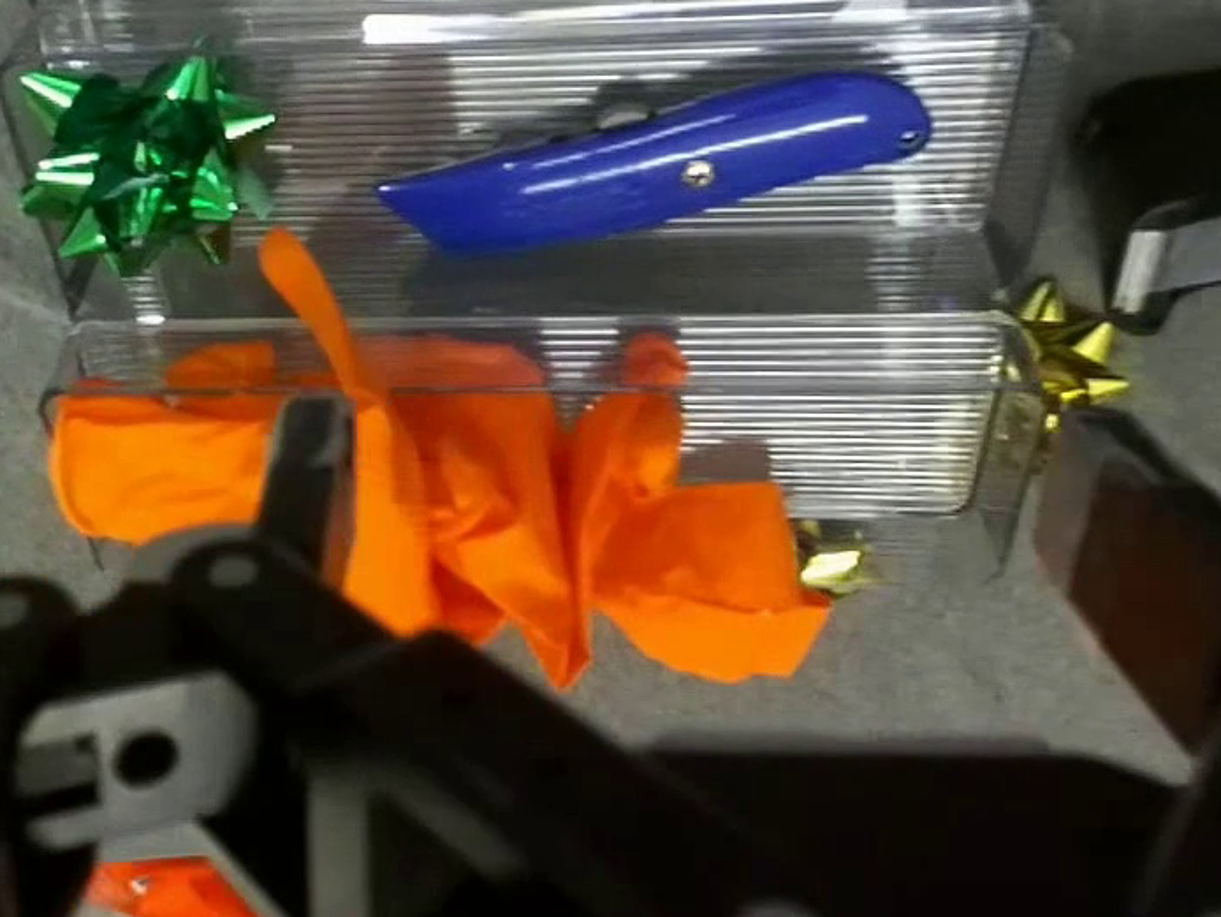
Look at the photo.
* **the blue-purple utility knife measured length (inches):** 5.1
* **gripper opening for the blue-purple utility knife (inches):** 1.1
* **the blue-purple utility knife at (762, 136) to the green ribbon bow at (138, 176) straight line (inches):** 6.2
